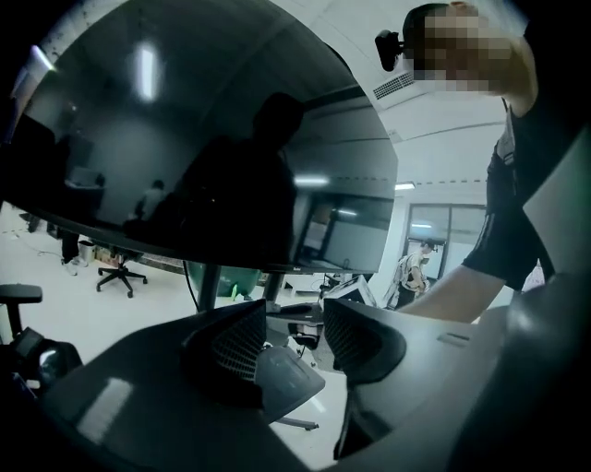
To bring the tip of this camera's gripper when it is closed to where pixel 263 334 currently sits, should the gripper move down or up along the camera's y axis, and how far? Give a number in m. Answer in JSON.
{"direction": "down", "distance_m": 0.024}

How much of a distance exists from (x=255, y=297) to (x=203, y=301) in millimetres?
1960

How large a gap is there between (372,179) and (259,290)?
2.40m

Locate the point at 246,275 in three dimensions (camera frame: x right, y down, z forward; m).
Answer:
(-0.722, 0.608, 1.902)

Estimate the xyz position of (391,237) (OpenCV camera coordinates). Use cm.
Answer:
(224.3, 10.4, 295.1)

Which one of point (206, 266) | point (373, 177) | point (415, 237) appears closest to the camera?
point (206, 266)

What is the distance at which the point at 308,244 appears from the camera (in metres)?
0.31

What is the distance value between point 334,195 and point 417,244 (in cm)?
355.0

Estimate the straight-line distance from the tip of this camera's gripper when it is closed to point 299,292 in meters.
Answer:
2.84

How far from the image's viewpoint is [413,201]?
9.014 feet

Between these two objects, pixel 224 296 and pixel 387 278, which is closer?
pixel 224 296

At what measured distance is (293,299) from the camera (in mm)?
2397

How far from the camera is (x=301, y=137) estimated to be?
25.0 centimetres

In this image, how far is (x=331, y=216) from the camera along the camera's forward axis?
13.53 inches

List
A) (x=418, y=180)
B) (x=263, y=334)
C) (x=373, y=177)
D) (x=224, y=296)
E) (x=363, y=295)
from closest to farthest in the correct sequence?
1. (x=263, y=334)
2. (x=363, y=295)
3. (x=373, y=177)
4. (x=224, y=296)
5. (x=418, y=180)

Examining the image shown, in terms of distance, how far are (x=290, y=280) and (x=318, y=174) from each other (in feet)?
8.51

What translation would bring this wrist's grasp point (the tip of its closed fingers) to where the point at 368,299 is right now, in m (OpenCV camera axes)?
(0.093, 0.039, 0.062)

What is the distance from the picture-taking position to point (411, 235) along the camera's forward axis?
108.10 inches

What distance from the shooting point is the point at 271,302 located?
0.25 metres

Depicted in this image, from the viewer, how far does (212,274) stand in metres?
0.31

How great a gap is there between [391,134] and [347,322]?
2254 millimetres

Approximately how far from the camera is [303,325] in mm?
195

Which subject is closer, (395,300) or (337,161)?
(337,161)

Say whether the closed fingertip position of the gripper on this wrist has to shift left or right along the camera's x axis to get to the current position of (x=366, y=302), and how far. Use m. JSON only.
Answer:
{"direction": "right", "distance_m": 0.088}

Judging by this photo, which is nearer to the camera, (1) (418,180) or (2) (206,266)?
(2) (206,266)

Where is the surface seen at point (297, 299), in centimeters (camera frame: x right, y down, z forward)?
(2.7, 122.6, 244.1)

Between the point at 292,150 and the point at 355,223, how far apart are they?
12.03 inches
